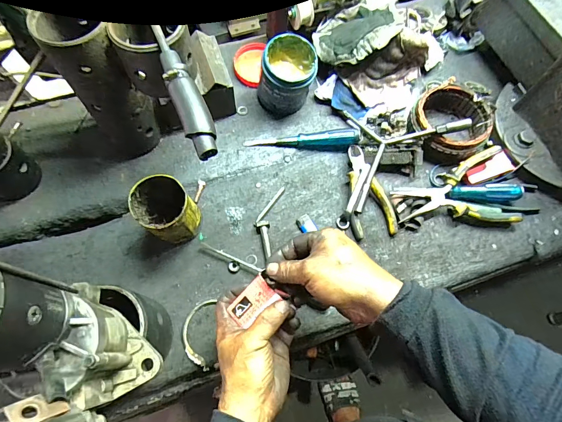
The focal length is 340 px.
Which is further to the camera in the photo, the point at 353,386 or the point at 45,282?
the point at 353,386

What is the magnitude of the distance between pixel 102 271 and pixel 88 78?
0.274 metres

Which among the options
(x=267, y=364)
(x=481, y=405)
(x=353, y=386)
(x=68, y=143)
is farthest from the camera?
(x=353, y=386)

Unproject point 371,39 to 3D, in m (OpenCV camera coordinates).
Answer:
(0.144, -0.274, 0.544)

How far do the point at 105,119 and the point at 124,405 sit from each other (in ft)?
1.319

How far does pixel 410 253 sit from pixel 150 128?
46.1 cm

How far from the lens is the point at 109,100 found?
0.458 meters

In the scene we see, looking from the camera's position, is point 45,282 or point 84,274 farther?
point 84,274

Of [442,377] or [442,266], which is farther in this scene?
[442,266]

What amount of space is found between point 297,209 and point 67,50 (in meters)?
0.368

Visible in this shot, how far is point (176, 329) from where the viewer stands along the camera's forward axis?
1.610 feet

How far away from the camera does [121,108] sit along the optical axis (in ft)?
1.571

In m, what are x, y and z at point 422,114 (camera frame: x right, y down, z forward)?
(0.229, -0.156, 0.551)

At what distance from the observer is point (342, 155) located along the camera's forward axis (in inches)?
23.21

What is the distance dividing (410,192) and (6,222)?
24.84 inches

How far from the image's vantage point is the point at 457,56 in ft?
2.156

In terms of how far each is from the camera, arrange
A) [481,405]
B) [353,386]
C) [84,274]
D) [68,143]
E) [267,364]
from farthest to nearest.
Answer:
[353,386], [68,143], [84,274], [267,364], [481,405]

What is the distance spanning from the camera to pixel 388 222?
1.783 ft

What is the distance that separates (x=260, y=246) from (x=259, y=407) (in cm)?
24.6

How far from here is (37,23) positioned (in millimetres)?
391

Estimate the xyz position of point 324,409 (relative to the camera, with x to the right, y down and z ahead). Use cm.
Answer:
(13.7, 62.2, 106.4)

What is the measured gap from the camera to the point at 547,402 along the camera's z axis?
0.816 ft

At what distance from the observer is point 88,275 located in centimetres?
51.1
